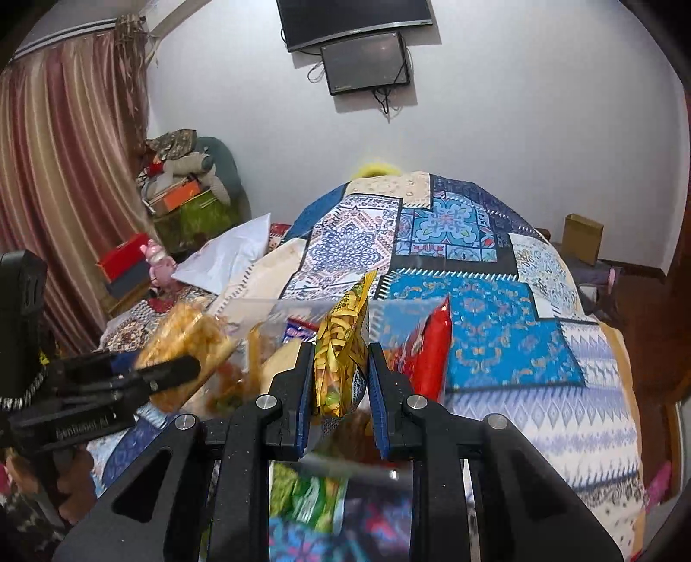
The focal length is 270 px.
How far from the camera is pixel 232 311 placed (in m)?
0.442

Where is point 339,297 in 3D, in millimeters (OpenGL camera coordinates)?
(2, -14, -383)

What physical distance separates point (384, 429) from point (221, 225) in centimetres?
173.3

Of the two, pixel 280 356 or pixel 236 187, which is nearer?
pixel 280 356

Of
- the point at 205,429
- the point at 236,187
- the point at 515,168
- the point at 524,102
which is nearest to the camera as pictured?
the point at 205,429

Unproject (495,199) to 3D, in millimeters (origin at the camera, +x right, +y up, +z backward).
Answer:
(402, 223, -572)

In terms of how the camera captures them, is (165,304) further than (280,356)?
Yes

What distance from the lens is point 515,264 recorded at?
0.395 m

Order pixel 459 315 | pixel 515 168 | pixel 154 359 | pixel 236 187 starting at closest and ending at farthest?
pixel 154 359 < pixel 459 315 < pixel 515 168 < pixel 236 187

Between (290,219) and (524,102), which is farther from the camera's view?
(290,219)

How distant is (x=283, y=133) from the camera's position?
52.49 inches

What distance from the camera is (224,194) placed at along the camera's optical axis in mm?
1502

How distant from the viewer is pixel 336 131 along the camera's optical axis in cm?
124.1

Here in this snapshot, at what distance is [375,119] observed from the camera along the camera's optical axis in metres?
1.140

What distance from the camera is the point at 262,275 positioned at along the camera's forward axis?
1.661 ft

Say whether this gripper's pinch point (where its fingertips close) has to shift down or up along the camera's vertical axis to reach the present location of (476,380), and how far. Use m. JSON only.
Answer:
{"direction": "down", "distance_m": 0.058}

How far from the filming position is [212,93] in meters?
1.266

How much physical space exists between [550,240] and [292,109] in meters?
1.620

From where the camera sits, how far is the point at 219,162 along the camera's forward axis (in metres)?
1.452

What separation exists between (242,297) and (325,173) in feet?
3.796

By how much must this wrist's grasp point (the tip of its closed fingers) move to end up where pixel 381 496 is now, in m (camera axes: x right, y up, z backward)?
(0.034, -0.133, -0.037)

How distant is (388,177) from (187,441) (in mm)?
667

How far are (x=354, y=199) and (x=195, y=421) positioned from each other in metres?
0.547

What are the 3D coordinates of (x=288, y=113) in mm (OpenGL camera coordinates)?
(-274, 971, -1247)

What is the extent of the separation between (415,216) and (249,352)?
409 mm

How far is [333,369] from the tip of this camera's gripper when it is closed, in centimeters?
4.0

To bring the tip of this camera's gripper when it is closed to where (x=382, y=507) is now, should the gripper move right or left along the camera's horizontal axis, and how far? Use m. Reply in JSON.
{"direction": "right", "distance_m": 0.035}
